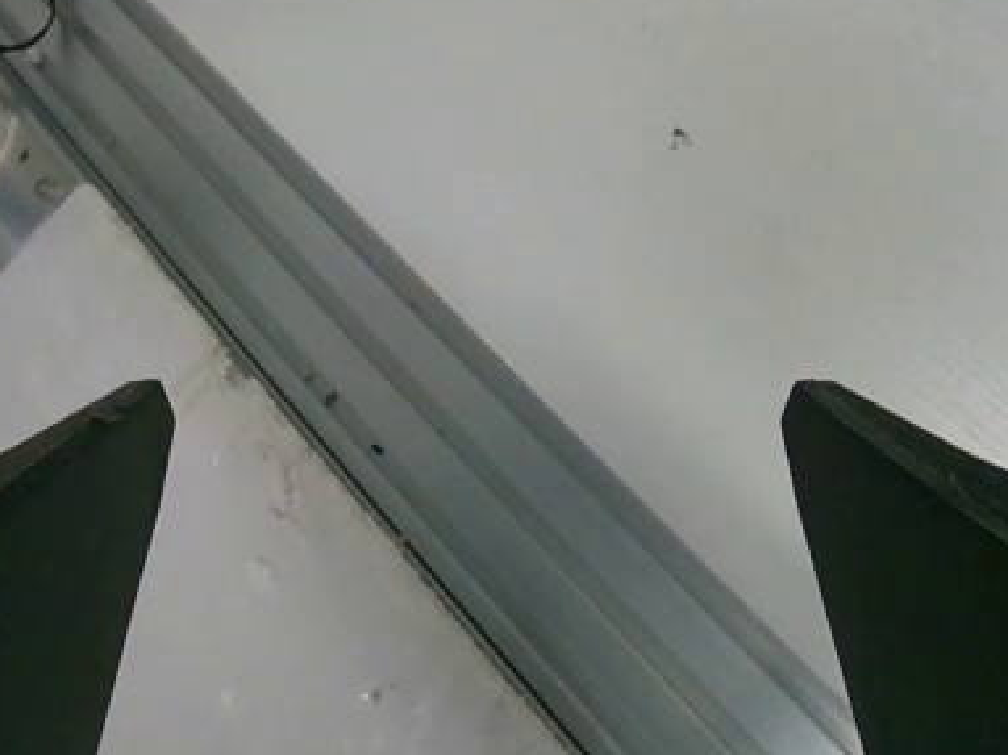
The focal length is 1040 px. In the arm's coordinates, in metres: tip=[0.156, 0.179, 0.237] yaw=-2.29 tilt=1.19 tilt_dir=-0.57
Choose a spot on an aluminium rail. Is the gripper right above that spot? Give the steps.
Aluminium rail: at (704, 727)
Going straight down, the gripper lands at: (729, 509)
Offset right in the image ≈ -0.014 m
Offset up in the image ≈ -0.073 m
Image right, in the arm's axes = (cos(yaw), sin(yaw)) = (cos(-2.29), sin(-2.29)) = (-0.659, -0.752)
Image up, in the arm's axes = (-sin(yaw), cos(yaw)) = (0.752, -0.659)
Move = offset right × image right + offset up × image up = -0.014 × (-0.659, -0.752) + (-0.073) × (0.752, -0.659) = (-0.046, 0.059) m
Target = tip + move = (0.156, 0.179) + (-0.046, 0.059) = (0.110, 0.238) m
Distance to move = √((-0.046)² + 0.059²) = 0.075 m
Lined up (within 0.02 m)? 0.075 ≥ 0.02, so no
